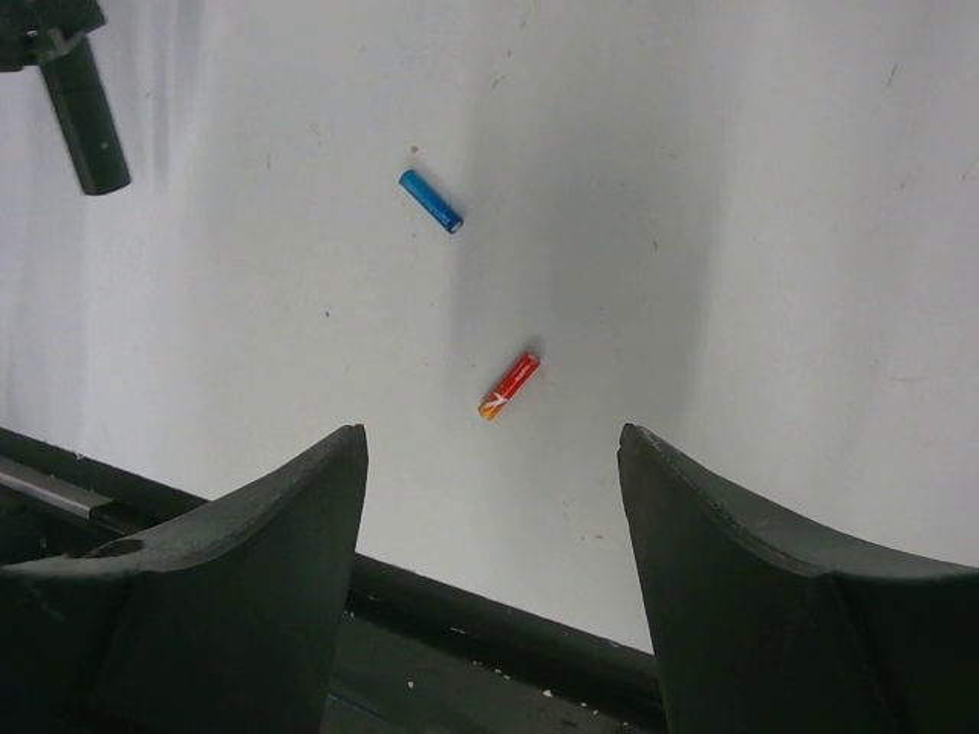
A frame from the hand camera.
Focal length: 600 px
Q: Check the distance from my fingertips to the red-orange battery at pixel [528, 363].
A: About 16.6 cm.
Q: If I wanted my jaws lined up with the blue battery at pixel [419, 190], how far would I slide sideways?
A: 4.0 cm to the left.
Q: Approach-axis distance from fingertips to the blue battery at pixel [419, 190], please.
A: About 20.0 cm.
